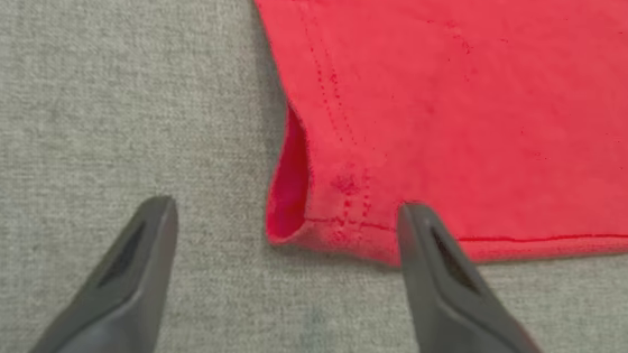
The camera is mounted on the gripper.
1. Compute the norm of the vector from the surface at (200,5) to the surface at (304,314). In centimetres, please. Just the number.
8.8
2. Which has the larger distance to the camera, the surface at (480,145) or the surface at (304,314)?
surface at (480,145)
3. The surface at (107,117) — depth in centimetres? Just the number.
12.8
